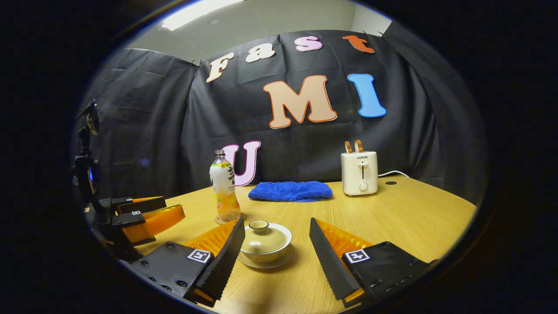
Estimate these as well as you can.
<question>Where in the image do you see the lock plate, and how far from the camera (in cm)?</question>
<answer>I'd need a view that shows the lock plate, and this one doesn't.</answer>
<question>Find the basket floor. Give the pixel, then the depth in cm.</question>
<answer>I'd need a view that shows the basket floor, and this one doesn't.</answer>
<question>please estimate depth for the spot at pixel (287, 131)
Tell me briefly.</question>
<answer>The depth of the spot at pixel (287, 131) is 77.8cm.</answer>
<question>Estimate depth: the lidded teacup. Use a full sentence.</question>
<answer>The camera sees the lidded teacup at a depth of 15.9cm.</answer>
<question>Locate a white toaster and estimate the distance from the camera (cm).</question>
<answer>(359, 173), 41.5cm</answer>
<question>Looking at this photo, is the blue towel or the spot at pixel (304, 247) farther from where the picture was taken? Use a full sentence.</question>
<answer>Between the blue towel and the spot at pixel (304, 247), the greater distance from the camera belongs to the blue towel.</answer>
